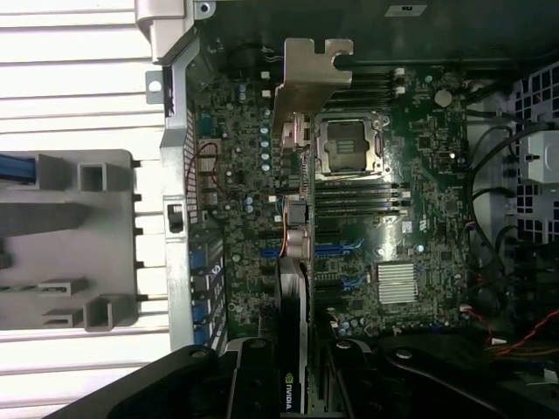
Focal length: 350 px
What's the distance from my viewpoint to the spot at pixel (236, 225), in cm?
It's 38.9 centimetres away.

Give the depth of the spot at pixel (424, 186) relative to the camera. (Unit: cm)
Somewhere near 39.3 centimetres.

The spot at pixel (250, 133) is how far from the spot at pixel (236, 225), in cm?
Around 10.5 centimetres, point to point.

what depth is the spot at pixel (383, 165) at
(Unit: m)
Around 0.389 metres.

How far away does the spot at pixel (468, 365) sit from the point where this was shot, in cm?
Roughly 31.2 centimetres from the viewpoint.

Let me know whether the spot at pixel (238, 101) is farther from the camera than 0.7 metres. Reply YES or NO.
NO

